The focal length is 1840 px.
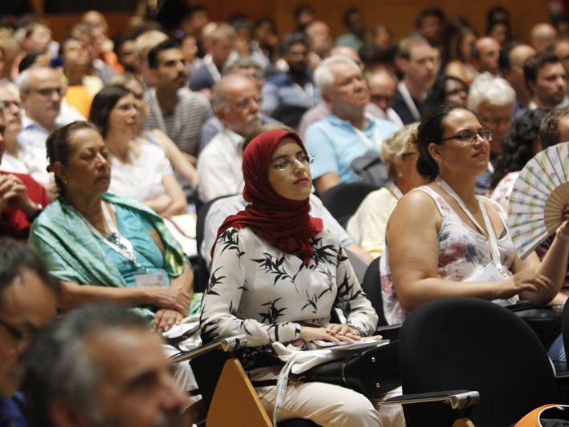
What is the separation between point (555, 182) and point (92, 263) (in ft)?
5.65

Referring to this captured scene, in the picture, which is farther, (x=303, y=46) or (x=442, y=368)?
(x=303, y=46)

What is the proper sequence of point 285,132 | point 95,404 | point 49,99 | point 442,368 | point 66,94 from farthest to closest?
point 66,94
point 49,99
point 285,132
point 442,368
point 95,404

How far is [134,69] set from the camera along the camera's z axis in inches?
632

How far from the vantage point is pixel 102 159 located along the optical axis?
6.98m

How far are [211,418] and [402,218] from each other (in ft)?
3.54

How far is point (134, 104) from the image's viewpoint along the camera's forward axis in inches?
368

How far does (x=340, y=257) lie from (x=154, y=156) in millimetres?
3862

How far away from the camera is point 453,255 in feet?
20.6

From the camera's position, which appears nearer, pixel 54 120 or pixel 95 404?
pixel 95 404

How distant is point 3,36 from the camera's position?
1740 cm

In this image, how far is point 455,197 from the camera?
21.3 ft

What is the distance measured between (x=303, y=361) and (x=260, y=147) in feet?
2.90

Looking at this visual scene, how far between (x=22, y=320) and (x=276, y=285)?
8.66 ft

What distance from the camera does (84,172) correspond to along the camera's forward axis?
6.90 metres

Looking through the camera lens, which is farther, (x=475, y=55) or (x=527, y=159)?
(x=475, y=55)

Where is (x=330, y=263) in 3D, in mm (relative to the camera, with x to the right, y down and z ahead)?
(152, 165, 6118)

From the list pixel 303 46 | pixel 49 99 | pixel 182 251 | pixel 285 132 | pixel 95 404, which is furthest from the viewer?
pixel 303 46

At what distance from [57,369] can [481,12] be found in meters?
21.5

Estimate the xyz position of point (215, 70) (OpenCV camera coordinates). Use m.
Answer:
(-0.62, -1.28, 16.49)

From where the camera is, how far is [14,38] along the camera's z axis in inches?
644

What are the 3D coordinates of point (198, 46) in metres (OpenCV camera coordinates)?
(-0.97, -1.89, 20.80)

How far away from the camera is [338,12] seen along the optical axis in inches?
968
